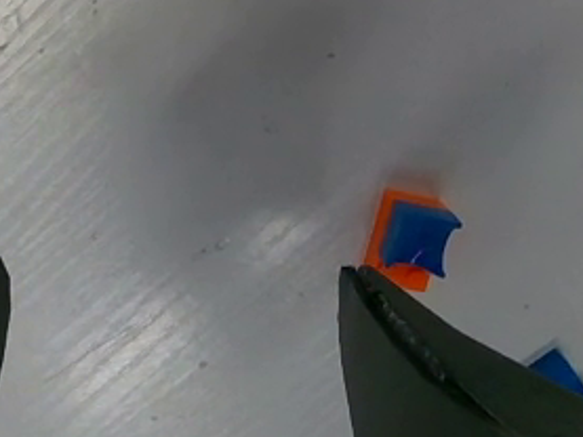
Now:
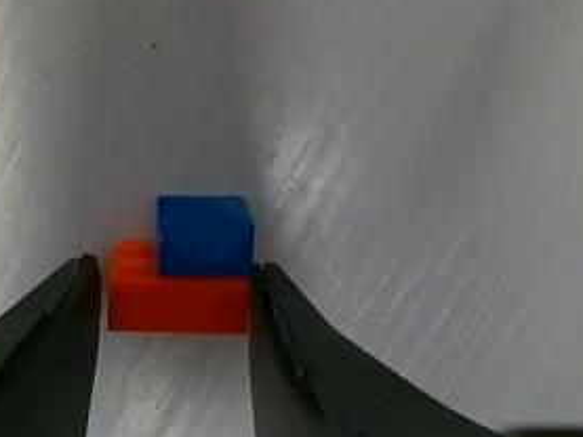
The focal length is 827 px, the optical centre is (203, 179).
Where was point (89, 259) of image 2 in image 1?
on the gripper
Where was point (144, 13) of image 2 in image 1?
out of view
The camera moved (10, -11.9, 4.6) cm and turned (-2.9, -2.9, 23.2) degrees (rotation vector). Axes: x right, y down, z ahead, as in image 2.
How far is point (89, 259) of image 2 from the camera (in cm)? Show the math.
In image 1: it moves with the camera, so can't triangulate
Depth by eye ≈ 14.6 cm
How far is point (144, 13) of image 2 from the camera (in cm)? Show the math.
In image 1: out of view, so can't triangulate
Depth by eye ≈ 13.9 cm
